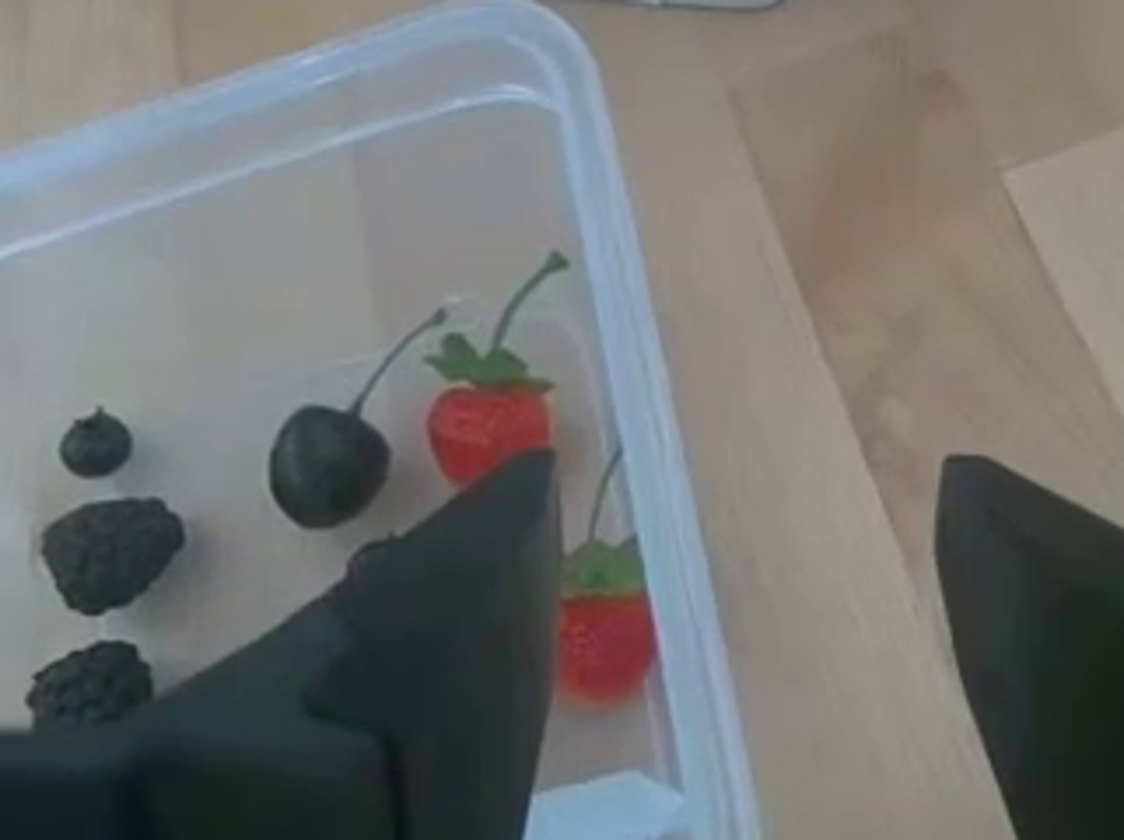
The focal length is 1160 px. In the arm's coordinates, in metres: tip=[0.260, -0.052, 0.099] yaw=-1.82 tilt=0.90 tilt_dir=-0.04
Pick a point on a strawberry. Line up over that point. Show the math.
Strawberry: at (491, 407)
Where the gripper would land: (860, 749)
Gap right in the picture ≈ -0.064 m
Gap up in the picture ≈ 0.063 m
Picture right, in the arm's axes = (cos(yaw), sin(yaw)) = (cos(-1.82), sin(-1.82)) = (-0.247, -0.969)
Picture up, in the arm's axes = (-sin(yaw), cos(yaw)) = (0.969, -0.247)
Move = gap right × picture right + gap up × picture up = -0.064 × (-0.247, -0.969) + 0.063 × (0.969, -0.247) = (0.077, 0.046) m
Goal = tip + move = (0.260, -0.052) + (0.077, 0.046) = (0.337, -0.006) m
Distance to move = √(0.077² + 0.046²) = 0.090 m
Lined up before the move (within 0.02 m)? 0.090 ≥ 0.02, so no
